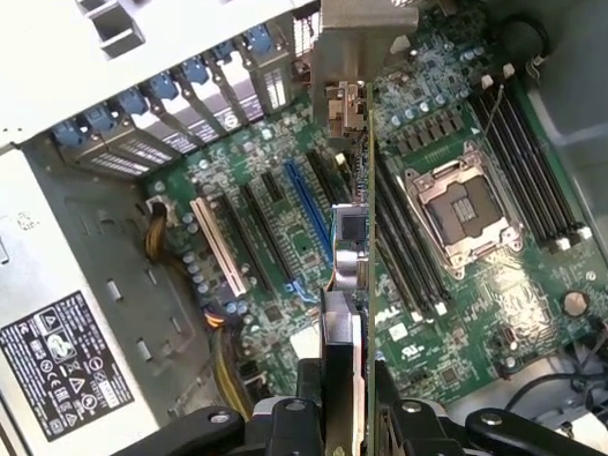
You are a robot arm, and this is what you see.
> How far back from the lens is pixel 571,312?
It's roughly 14.8 inches from the lens.
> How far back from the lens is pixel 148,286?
It's roughly 12.3 inches from the lens.
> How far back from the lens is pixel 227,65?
It's roughly 10.7 inches from the lens.
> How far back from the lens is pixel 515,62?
It's roughly 14.7 inches from the lens.
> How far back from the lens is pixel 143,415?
It's roughly 9.3 inches from the lens.
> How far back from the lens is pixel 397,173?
It's roughly 14.9 inches from the lens.
